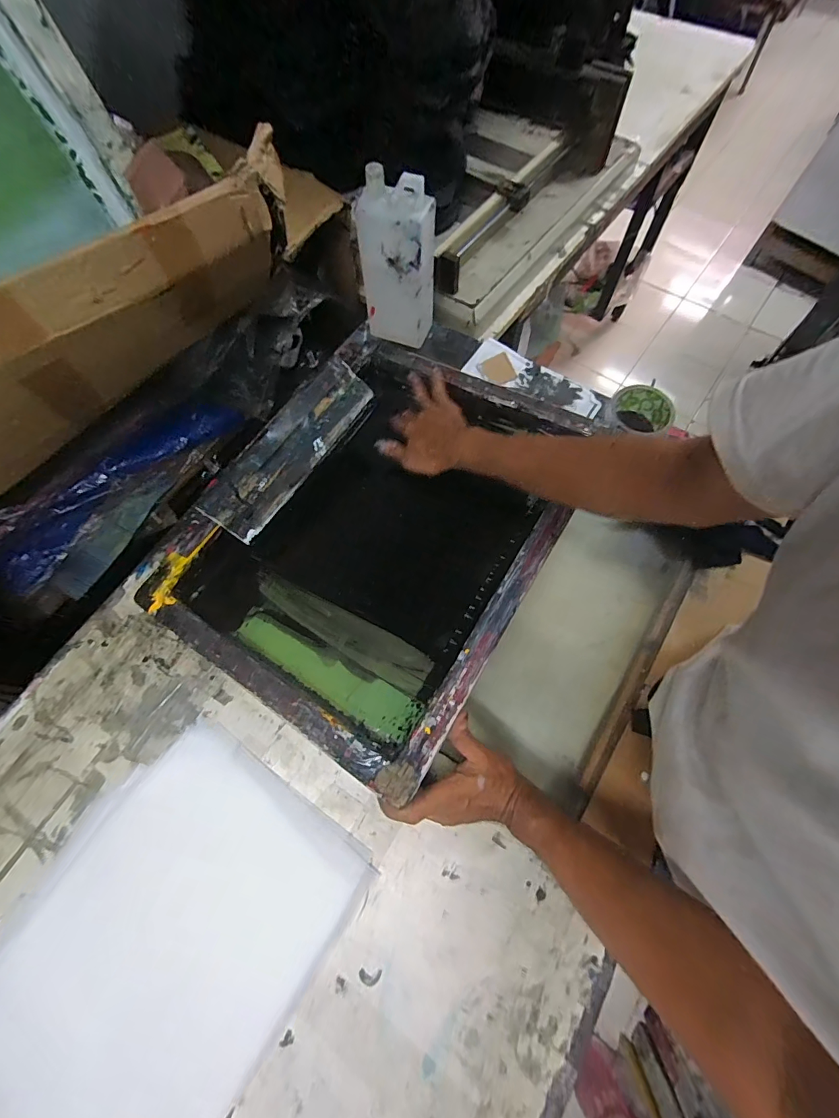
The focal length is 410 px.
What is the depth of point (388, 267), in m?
0.583
